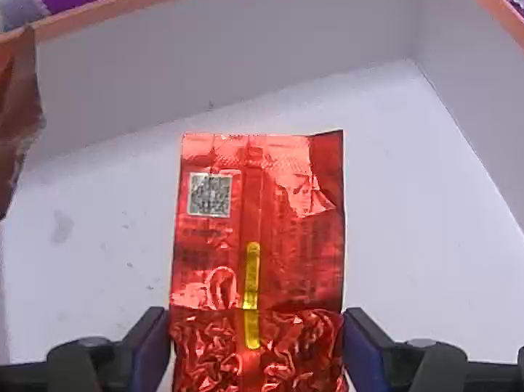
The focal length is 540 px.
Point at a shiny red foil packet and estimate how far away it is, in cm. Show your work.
Pixel: (258, 263)
Endpoints: (170, 294), (341, 292)
Apparent size = √((341 − 170)² + (294 − 292)²) = 171 px
Physical size ≈ 4.7 cm
Depth = focal length × physical size / apparent size = 540 × 4.7 / 171 = 14.8 cm
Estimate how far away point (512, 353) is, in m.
0.28
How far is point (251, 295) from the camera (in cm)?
14.4
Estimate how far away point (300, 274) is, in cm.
14.5
